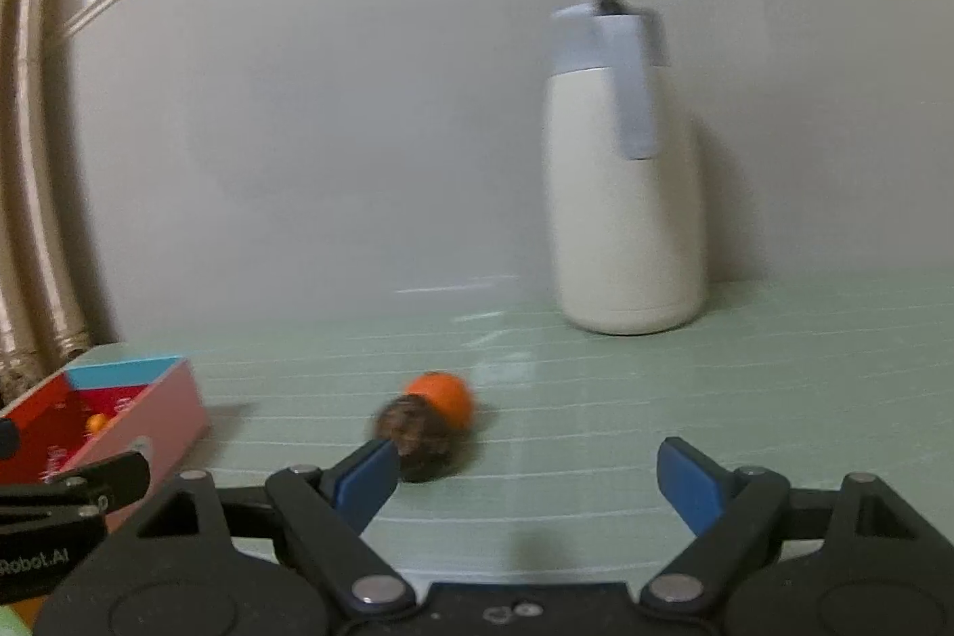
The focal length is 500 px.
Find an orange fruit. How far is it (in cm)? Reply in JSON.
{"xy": [444, 394], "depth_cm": 27.1}
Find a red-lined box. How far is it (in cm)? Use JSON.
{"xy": [156, 408], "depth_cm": 25.6}
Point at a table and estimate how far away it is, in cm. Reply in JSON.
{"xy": [847, 394], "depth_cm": 26.4}
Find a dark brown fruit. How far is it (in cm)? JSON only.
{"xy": [417, 435], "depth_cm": 24.0}
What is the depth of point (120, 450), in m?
0.211
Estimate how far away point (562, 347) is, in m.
0.387
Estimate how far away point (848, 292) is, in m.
0.412
